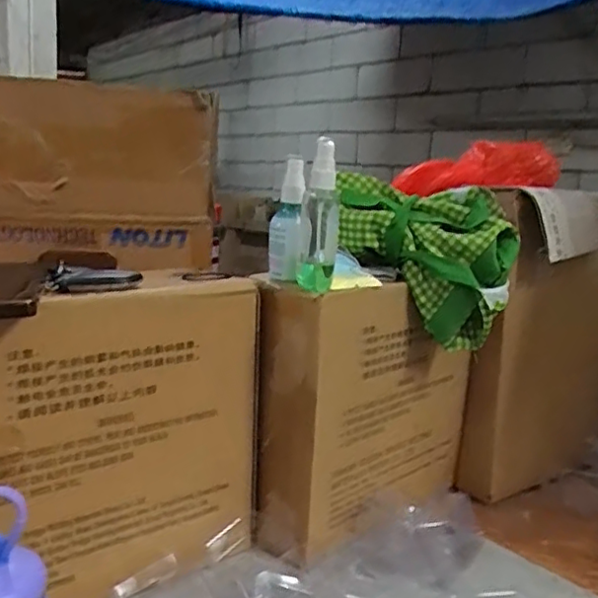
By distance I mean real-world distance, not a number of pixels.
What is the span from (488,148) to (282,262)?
35.6cm

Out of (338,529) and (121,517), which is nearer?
(121,517)

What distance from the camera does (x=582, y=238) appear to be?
0.770 metres

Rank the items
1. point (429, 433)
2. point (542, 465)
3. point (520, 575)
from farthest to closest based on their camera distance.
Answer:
point (542, 465) > point (429, 433) > point (520, 575)

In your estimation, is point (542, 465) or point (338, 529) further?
point (542, 465)

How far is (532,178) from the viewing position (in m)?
0.787

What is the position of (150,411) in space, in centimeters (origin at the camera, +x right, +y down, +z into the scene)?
(-13.0, 9.8, 55.2)

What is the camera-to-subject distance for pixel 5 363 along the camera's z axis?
46.7 centimetres

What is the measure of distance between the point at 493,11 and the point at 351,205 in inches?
58.79

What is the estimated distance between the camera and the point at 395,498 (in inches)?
27.84

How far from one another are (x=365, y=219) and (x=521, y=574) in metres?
0.389

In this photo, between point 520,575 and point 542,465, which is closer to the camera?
point 520,575

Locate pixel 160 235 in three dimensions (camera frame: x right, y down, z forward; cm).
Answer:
(-16.6, -7.6, 75.9)

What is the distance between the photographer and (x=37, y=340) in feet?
1.558

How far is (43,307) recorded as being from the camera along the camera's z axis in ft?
1.582

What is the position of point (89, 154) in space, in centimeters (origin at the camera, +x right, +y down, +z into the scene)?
(-24.7, -17.0, 74.6)

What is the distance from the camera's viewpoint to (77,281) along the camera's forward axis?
1.734 feet

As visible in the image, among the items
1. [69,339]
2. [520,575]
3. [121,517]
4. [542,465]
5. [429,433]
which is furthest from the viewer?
[542,465]

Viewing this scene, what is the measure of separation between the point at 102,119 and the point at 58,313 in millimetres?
328

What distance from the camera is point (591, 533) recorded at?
74.3cm

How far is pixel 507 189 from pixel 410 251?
178 mm

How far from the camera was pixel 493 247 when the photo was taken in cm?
63.2

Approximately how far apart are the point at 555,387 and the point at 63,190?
2.250ft
